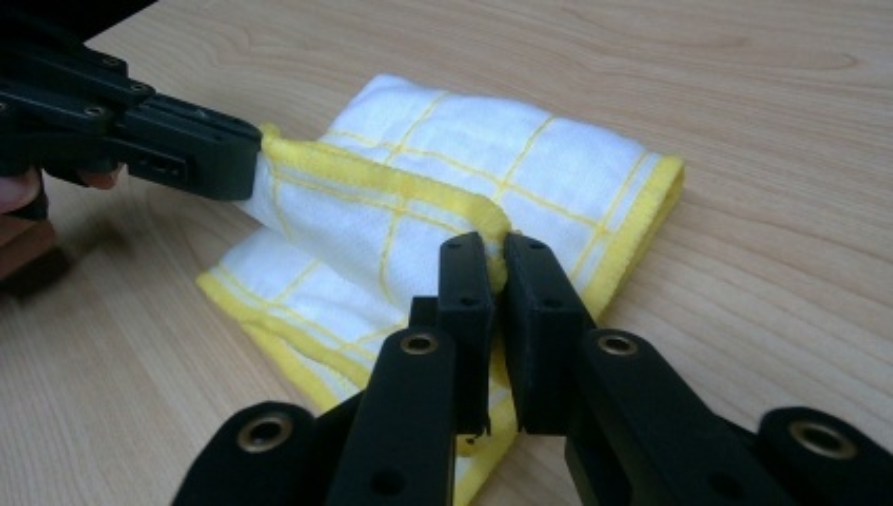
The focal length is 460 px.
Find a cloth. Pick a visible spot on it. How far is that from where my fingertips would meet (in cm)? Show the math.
Where the fingertips would meet: pixel (481, 288), depth ≈ 11.2 cm
Cloth: pixel (434, 163), depth ≈ 16.4 cm
Forward = object depth − fingertip depth = 16.4 − 11.2 = 5.2 cm
Right of the fingertips ≈ -1.3 cm
Down from the fingertips ≈ -4.1 cm
Distance = √(forward² + right² + down²) = √(5.2² + (-1.3)² + (-4.1)²) = 6.7 cm
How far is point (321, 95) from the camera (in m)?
0.260
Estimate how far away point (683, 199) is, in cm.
16.3
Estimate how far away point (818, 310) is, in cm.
13.0
